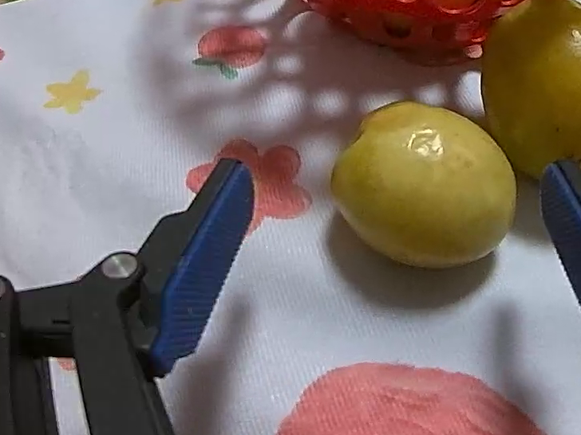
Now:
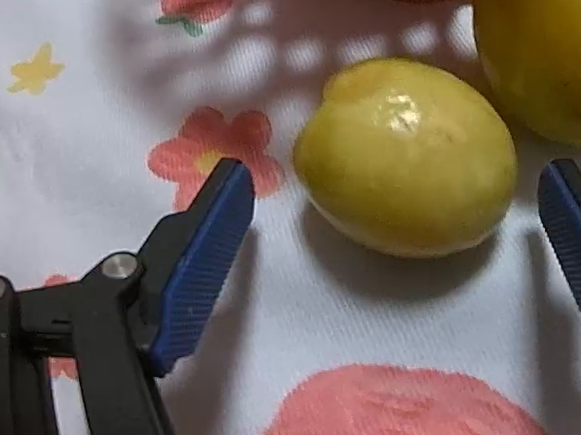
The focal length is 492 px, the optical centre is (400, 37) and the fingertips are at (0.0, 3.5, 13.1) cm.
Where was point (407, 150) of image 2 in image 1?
[433, 171]
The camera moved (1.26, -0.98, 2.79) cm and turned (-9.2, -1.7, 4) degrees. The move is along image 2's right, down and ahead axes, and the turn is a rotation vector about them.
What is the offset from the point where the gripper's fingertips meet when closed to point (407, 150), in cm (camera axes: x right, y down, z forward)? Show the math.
In image 1: (433, 171)
Lens distortion: small
Without the rotation = (433, 171) rotated by (9.2, 1.7, -4) degrees = (453, 86)
Parallax in y = 86 - 150 = -64 px
Pixels from centre = 86 - 37 = 49 px
Depth = (focal length · move down - pixels from centre · move ahead) / parallax = (492 · (-0.98) - 49 · 2.79) / (-64) = (-482.16 - 136.71) / (-64) = -618.87 / (-64) = 9.7 cm
Right of the camera = (x - centre x) · depth / focal length = (407 - 400) · 9.7 / 492 = 0.1 cm
Down from the camera = (y - centre y) · depth / focal length = (150 - 37) · 9.7 / 492 = 2.2 cm
From the fingertips = (right, down, depth) - fingertips = (0.1, 2.2, 9.7) - (0.0, 3.5, 13.1) = (0.1, -1.3, -3.4) cm
Between the fingers? no
